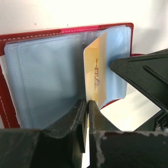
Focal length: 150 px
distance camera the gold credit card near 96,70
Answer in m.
0.149 m
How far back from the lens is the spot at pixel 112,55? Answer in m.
0.169 m
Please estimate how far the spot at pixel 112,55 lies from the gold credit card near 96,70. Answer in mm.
33 mm
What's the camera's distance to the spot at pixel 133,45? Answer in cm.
20.5 cm
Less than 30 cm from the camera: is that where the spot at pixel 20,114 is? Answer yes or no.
yes
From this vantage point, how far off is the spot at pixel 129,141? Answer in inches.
1.2 in
